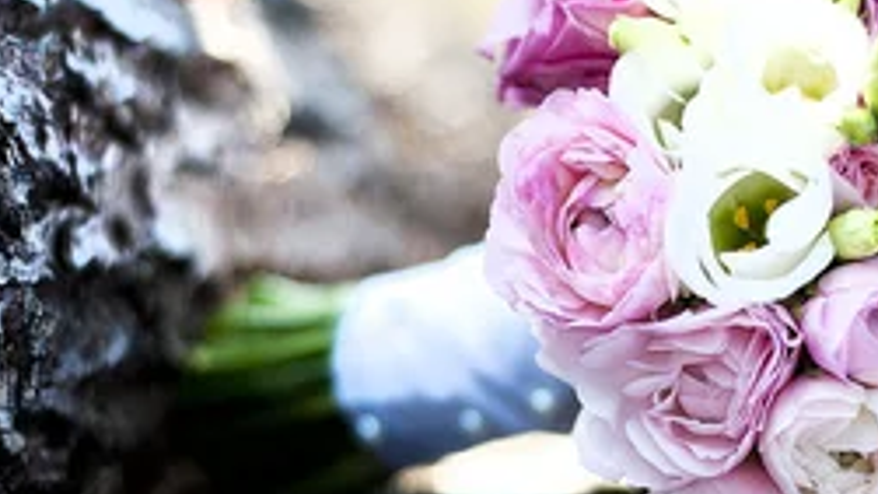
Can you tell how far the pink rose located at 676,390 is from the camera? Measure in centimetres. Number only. 56.6
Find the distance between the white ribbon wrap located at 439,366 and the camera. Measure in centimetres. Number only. 70.8
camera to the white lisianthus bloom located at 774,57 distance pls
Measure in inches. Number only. 22.2
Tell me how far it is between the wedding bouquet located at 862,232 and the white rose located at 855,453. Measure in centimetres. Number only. 5.4
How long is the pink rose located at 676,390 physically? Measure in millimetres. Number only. 54
